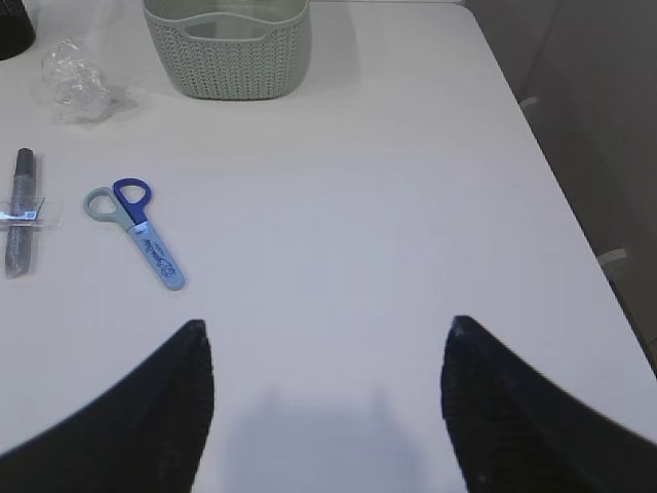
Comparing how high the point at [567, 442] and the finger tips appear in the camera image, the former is lower.
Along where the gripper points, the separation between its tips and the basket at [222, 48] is 38.5 cm.
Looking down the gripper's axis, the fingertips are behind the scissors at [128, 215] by 28.5 cm.
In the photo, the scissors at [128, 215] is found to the left of the gripper.
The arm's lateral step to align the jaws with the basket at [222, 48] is 8.6 cm to the left.
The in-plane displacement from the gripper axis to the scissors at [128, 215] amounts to 15.6 cm to the left and 8.9 cm down.
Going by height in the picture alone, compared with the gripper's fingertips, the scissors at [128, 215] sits higher.
